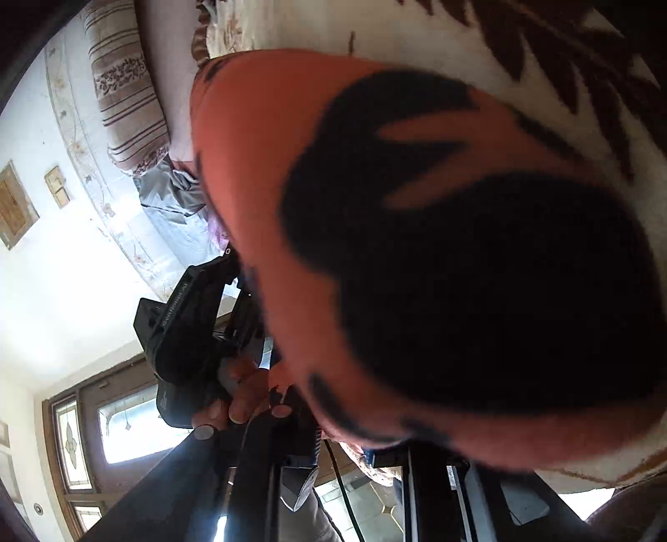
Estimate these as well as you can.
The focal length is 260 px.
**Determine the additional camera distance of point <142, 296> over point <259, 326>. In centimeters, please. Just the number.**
79

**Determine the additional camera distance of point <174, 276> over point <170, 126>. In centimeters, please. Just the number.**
65

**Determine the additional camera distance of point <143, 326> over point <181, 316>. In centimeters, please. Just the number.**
3

